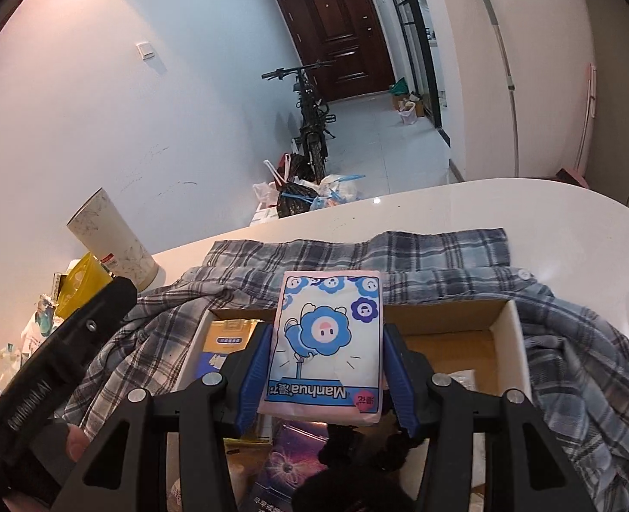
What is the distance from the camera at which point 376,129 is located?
7.497 feet

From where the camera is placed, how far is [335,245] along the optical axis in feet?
0.937

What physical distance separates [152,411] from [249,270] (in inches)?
9.43

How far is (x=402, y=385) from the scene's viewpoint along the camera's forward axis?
7.7cm

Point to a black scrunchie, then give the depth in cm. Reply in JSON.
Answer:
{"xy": [389, 448], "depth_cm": 10.3}

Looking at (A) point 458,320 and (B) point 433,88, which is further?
(B) point 433,88

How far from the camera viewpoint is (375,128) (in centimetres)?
232.9

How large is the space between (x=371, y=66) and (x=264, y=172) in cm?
262.3

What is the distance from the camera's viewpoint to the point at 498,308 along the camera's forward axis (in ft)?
0.452

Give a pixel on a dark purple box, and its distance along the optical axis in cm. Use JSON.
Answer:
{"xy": [281, 468], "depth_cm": 12.7}

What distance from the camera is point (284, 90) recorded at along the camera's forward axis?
2313 millimetres

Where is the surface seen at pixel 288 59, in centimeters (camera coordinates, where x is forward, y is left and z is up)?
(251.8, 33.4, 235.3)

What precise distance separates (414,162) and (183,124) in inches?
59.09

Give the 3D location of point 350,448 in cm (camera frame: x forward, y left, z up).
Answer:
(12.1, -1.9, -10.9)

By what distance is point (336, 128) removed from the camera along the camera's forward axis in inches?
101.66

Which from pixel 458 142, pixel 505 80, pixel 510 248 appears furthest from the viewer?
pixel 458 142

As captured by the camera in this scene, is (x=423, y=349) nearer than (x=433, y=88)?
Yes

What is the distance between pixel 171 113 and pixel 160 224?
520 mm

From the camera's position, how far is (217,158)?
1257 millimetres
